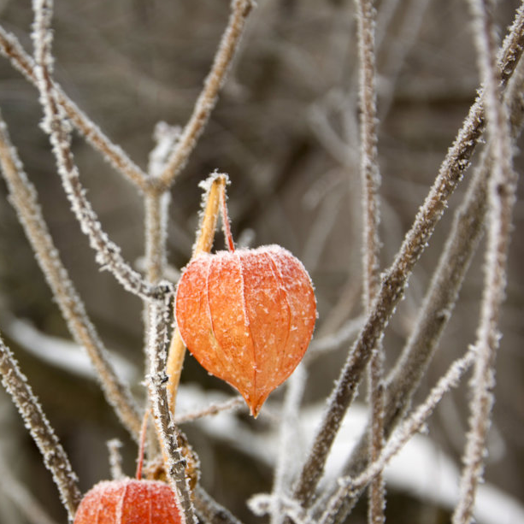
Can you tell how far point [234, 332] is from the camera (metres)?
About 0.33 m from the camera.
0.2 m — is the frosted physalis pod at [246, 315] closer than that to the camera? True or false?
False.
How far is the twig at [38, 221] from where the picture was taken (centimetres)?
40 cm or so.
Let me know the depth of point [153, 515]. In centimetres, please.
Roughly 33 cm.
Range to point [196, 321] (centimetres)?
Around 33 cm.
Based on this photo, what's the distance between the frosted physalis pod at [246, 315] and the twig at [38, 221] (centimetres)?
It's about 11 cm.
